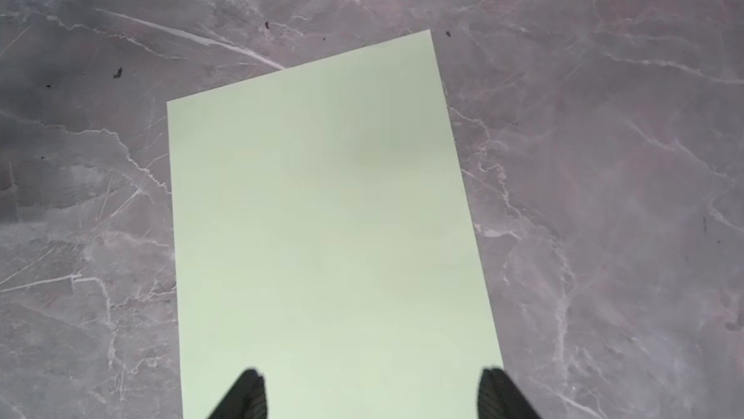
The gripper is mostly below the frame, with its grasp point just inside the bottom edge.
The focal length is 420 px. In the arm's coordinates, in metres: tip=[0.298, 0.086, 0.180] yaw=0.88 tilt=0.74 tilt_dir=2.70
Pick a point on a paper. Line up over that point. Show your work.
Paper: at (330, 279)
Where the gripper would land: (423, 314)
Error right in the picture ≈ -0.061 m
Error up in the picture ≈ 0.019 m
Picture right, in the arm's axes = (cos(yaw), sin(yaw)) = (cos(0.88), sin(0.88)) = (0.637, 0.771)
Picture up, in the arm's axes = (-sin(yaw), cos(yaw)) = (-0.771, 0.637)
Move = error right * picture right + error up * picture up = -0.061 * (0.637, 0.771) + 0.019 * (-0.771, 0.637) = (-0.054, -0.035) m
Goal = tip + move = (0.298, 0.086) + (-0.054, -0.035) = (0.244, 0.051) m
Distance to move = sqrt((-0.054)^2 + (-0.035)^2) = 0.064 m
Lined up already (within 0.02 m)? 0.064 >= 0.02, so no
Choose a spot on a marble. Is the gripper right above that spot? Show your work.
Marble: at (701, 199)
Where the gripper would land: (423, 314)
Error right in the picture ≈ 0.161 m
Error up in the picture ≈ 0.061 m
Picture right, in the arm's axes = (cos(yaw), sin(yaw)) = (cos(0.88), sin(0.88)) = (0.637, 0.771)
Picture up, in the arm's axes = (-sin(yaw), cos(yaw)) = (-0.771, 0.637)
Move = error right * picture right + error up * picture up = 0.161 * (0.637, 0.771) + 0.061 * (-0.771, 0.637) = (0.056, 0.163) m
Goal = tip + move = (0.298, 0.086) + (0.056, 0.163) = (0.354, 0.249) m
Distance to move = sqrt(0.056^2 + 0.163^2) = 0.172 m
Lined up (within 0.02 m)? 0.172 >= 0.02, so no
